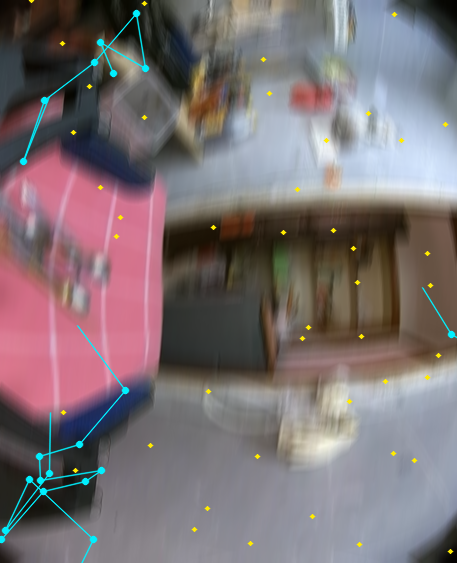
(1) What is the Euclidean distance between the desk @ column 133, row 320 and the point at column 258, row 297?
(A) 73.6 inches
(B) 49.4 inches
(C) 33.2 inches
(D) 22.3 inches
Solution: (C)
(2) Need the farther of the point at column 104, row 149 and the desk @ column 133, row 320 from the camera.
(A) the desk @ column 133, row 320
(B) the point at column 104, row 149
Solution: (A)
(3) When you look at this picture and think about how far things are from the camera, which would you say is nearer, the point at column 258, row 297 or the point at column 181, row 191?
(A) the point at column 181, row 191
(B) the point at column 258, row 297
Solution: (A)
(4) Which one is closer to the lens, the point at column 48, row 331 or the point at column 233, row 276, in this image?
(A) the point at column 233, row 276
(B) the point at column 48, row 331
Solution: (B)
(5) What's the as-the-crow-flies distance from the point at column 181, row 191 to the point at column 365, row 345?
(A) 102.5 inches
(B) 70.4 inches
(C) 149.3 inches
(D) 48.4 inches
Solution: (B)
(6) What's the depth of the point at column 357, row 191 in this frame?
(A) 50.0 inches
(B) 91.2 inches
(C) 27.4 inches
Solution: (C)
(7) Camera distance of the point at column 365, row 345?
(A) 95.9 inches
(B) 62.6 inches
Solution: (B)
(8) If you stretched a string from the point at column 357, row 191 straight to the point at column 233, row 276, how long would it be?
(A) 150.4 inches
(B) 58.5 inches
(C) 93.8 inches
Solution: (B)
